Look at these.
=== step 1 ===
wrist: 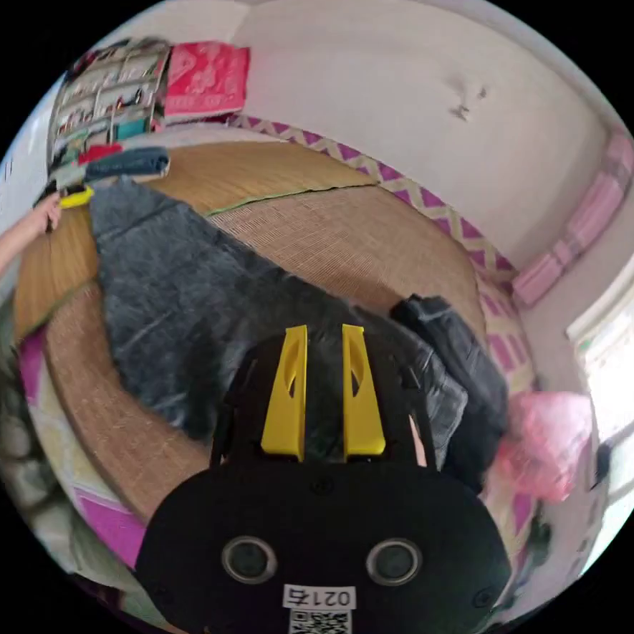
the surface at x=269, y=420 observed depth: 0.067 metres.
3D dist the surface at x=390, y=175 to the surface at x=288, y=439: 2.146 metres.
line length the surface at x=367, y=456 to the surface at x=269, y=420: 0.037 metres.
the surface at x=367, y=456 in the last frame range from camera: 0.056 metres.
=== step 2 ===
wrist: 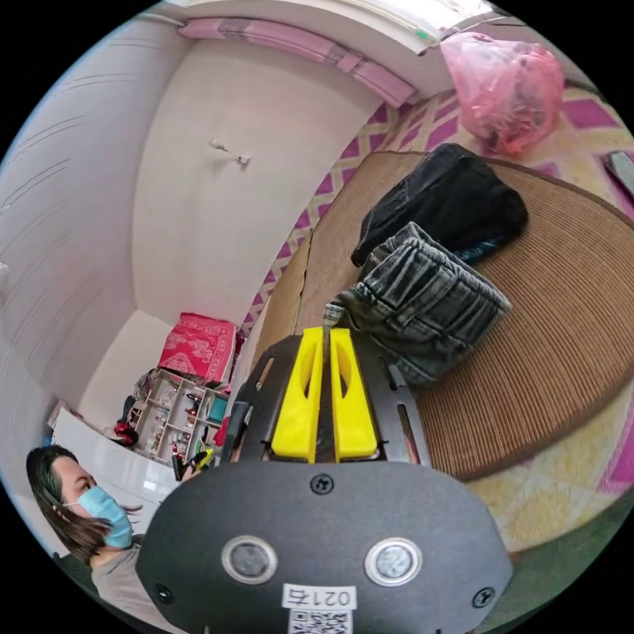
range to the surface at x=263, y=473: 0.046 metres.
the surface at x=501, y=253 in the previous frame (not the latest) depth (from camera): 1.358 metres.
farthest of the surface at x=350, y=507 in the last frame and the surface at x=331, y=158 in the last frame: The surface at x=331, y=158 in the last frame.
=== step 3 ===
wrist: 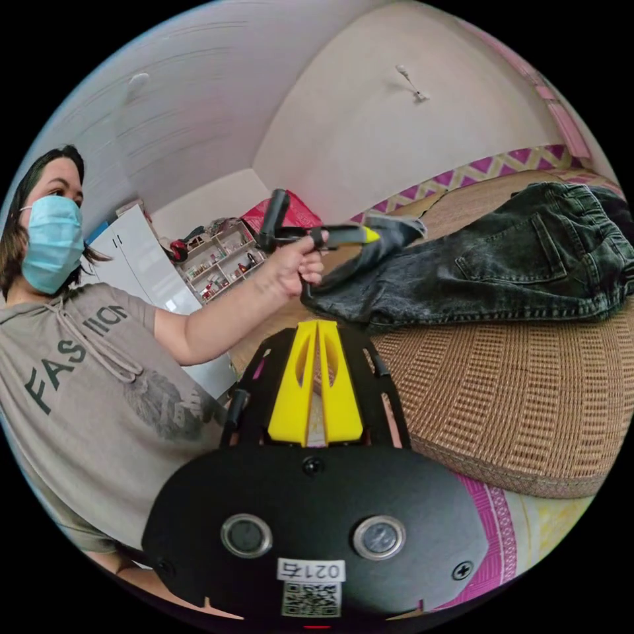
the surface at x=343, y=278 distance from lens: 0.664 metres.
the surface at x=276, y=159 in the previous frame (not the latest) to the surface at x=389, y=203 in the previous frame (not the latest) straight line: 1.861 metres.
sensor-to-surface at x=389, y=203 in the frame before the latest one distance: 0.504 metres.
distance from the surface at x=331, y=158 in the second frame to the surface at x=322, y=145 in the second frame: 0.165 metres.
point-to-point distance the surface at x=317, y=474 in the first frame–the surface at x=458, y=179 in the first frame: 2.148 metres.
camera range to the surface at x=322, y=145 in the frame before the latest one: 1.573 metres.
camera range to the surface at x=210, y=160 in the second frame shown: 1.657 metres.
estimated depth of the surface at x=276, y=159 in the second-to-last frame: 1.698 metres.
